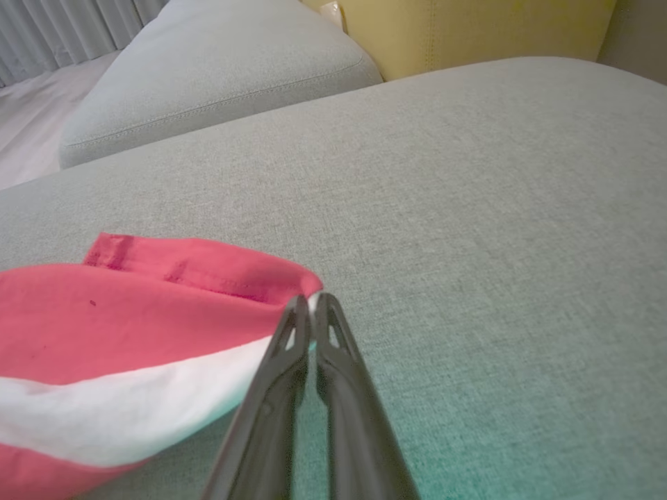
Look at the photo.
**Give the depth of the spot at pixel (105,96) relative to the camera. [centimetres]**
57.0 centimetres.

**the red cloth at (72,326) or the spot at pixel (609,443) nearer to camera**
The spot at pixel (609,443).

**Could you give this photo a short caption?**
Gripper pinching fabric on a sofa

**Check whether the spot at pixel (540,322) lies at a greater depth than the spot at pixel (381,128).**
No.

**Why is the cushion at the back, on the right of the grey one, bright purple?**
It isn't purple; the one at the back is yellow.

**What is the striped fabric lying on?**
It is lying on a grey upholstered seat.

